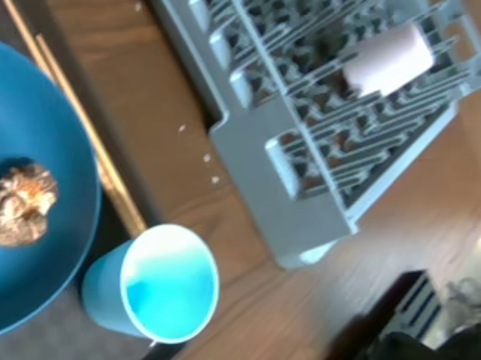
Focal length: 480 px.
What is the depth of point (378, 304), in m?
0.59
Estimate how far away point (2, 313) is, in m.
0.30
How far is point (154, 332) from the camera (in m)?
0.32
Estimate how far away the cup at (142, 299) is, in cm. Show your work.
Actual span ≈ 9.2 cm
Edge pixels: (101, 324), (212, 258)
Span in pixels = √((212 − 101)² + (324 − 258)²) = 129 px
Depth = focal length × actual span ÷ span in pixels = 480 × 9.2 ÷ 129 = 34.2 cm
